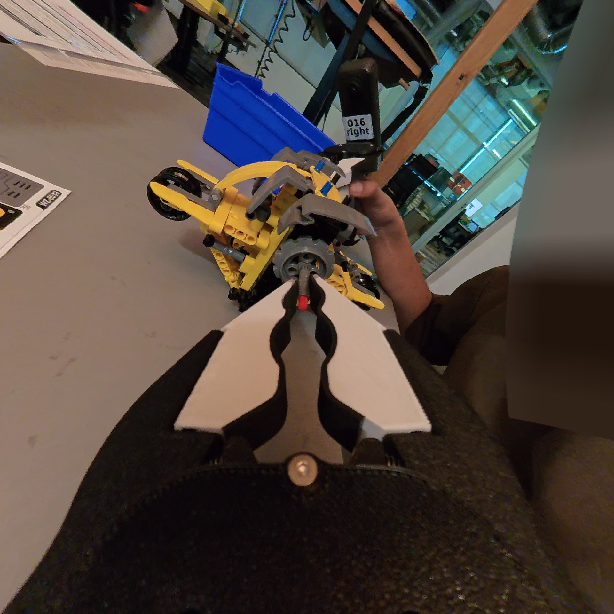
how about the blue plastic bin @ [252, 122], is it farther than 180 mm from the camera yes
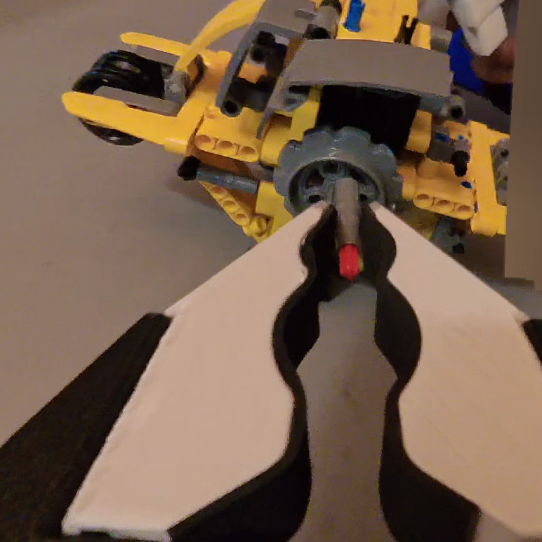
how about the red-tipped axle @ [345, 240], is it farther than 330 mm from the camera no
